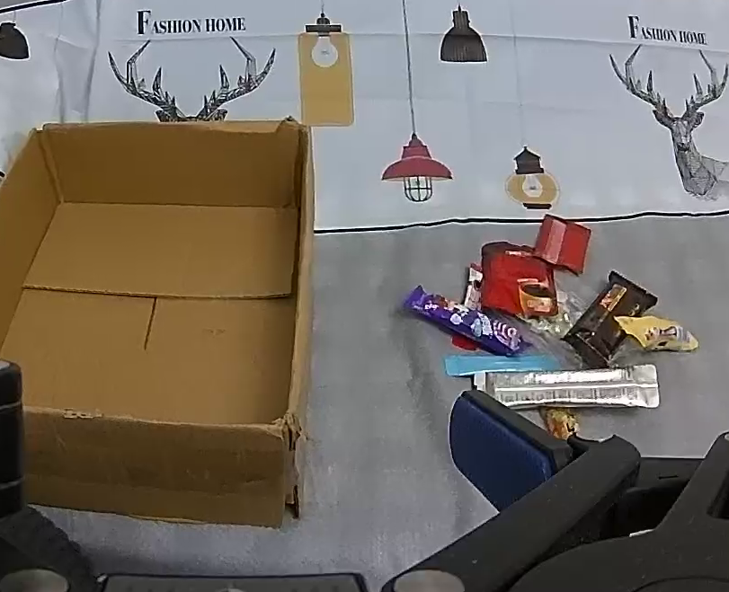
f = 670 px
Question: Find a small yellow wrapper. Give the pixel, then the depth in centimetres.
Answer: (657, 335), 59.6 centimetres

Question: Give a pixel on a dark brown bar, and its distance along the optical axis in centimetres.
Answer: (603, 320), 60.1 centimetres

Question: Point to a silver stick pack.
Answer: (572, 387)

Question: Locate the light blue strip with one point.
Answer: (477, 366)

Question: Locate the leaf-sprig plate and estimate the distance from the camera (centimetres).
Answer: I don't see the leaf-sprig plate anywhere in the frame.

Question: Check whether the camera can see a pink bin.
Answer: no

